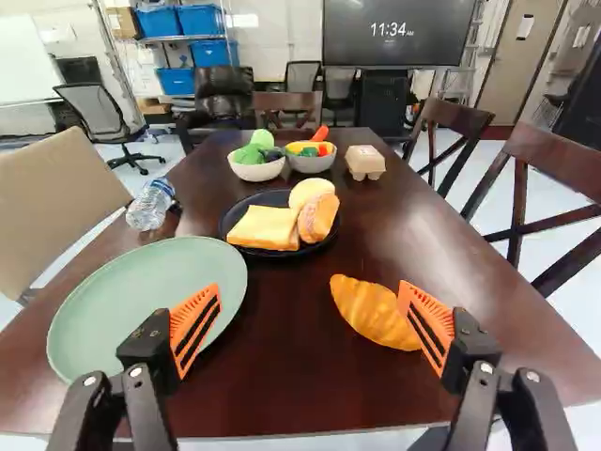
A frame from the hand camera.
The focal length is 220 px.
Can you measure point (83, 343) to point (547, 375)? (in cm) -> 54.9
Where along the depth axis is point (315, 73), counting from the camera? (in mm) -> 2857
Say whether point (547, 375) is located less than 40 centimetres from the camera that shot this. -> yes
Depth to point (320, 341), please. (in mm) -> 281
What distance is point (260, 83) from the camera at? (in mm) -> 3362
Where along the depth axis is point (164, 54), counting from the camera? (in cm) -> 297.1
